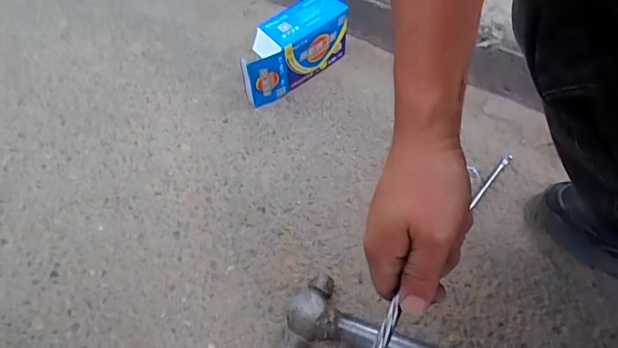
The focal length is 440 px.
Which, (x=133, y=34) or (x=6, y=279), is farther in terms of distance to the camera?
(x=133, y=34)

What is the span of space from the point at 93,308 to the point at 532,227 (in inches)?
23.28

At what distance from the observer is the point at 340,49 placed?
0.790m

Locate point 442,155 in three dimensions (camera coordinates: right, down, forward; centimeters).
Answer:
(8.1, -1.1, 26.3)

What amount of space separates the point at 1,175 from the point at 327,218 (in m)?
0.501

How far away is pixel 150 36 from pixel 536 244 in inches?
29.74

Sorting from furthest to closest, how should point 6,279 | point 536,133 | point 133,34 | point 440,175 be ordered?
point 133,34 → point 536,133 → point 6,279 → point 440,175

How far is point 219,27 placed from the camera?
33.17 inches

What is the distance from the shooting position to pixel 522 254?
0.574 metres

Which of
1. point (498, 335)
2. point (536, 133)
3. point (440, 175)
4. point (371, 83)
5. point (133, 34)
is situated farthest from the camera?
point (133, 34)

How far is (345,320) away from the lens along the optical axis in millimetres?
515

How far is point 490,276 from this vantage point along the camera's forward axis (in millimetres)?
563

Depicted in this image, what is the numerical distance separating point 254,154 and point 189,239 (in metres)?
0.165

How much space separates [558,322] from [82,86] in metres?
0.819

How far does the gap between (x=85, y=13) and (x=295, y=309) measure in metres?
0.761

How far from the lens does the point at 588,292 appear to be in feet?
1.773

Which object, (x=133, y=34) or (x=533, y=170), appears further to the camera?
(x=133, y=34)

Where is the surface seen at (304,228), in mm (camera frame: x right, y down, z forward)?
(-5, 78, 627)

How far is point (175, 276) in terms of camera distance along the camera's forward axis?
0.594 meters

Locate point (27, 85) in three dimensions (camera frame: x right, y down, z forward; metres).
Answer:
(-0.487, -0.152, 0.800)

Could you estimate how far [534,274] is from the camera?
1.837ft

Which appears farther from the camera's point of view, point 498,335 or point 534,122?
point 534,122

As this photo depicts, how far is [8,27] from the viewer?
899 mm
